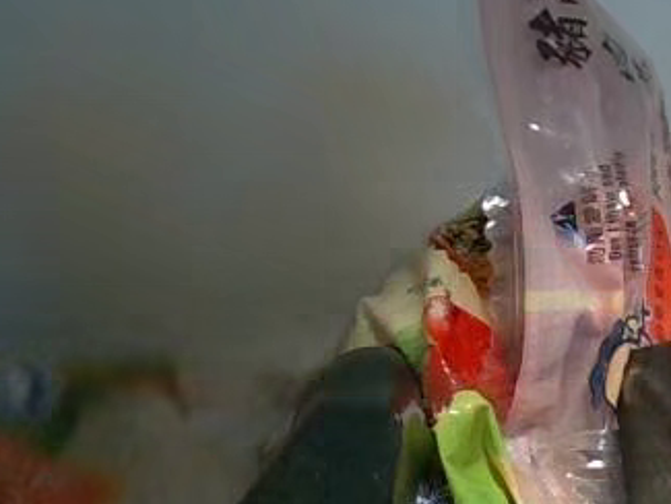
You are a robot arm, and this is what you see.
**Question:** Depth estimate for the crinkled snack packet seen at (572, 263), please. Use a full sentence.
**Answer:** The crinkled snack packet seen at (572, 263) sits about 9.4 cm away.

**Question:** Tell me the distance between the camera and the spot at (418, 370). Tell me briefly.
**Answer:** Roughly 9.4 cm from the viewpoint.

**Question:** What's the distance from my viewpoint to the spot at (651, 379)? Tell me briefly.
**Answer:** 8.1 cm or so.

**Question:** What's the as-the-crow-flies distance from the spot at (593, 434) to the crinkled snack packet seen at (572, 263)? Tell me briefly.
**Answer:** Straight line: 2.0 cm.

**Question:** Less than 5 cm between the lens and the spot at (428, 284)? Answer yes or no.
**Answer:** No.

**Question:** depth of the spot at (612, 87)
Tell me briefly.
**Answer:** 9.8 cm.

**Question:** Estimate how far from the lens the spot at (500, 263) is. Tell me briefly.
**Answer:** 10.0 cm.

